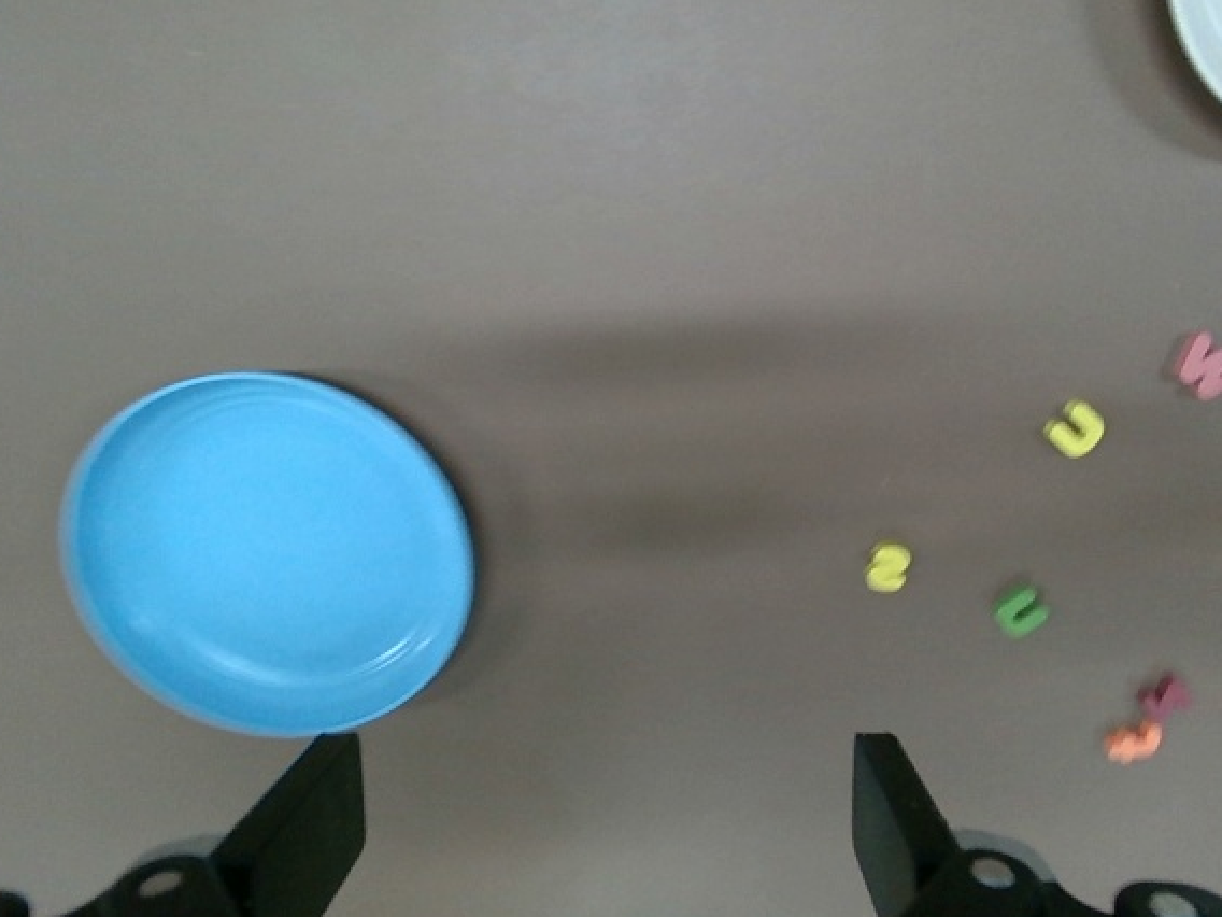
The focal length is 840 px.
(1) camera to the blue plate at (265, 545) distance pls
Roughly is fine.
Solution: about 17 in
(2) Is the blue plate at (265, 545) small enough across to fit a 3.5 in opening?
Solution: no
